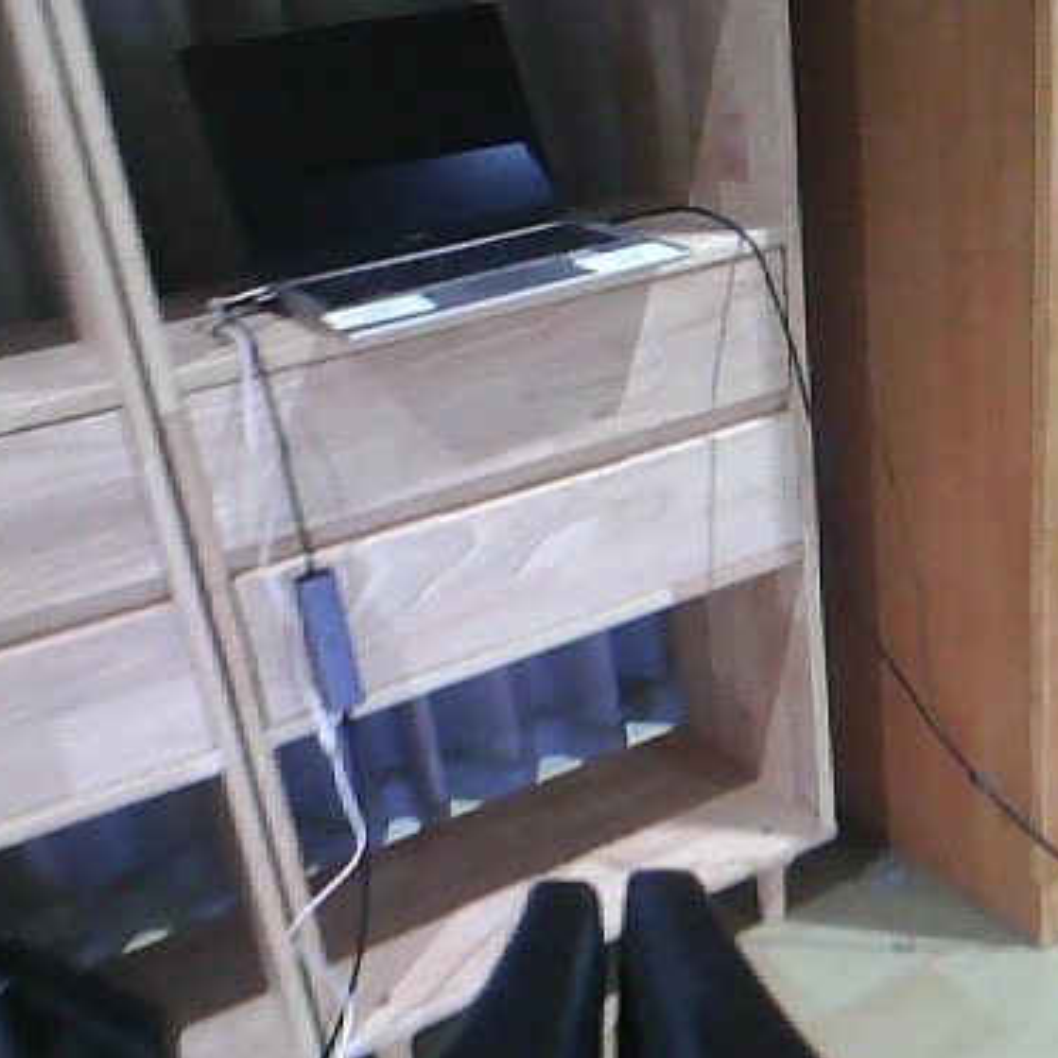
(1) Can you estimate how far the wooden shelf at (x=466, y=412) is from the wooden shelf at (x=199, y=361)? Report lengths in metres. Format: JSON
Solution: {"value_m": 0.220}
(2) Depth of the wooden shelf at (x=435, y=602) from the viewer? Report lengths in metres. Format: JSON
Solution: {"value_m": 1.217}
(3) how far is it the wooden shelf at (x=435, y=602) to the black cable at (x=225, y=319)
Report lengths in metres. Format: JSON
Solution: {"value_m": 0.289}
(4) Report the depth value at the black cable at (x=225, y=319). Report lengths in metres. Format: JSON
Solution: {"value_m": 1.123}
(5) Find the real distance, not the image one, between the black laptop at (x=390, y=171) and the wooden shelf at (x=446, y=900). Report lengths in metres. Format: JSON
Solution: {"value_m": 0.760}
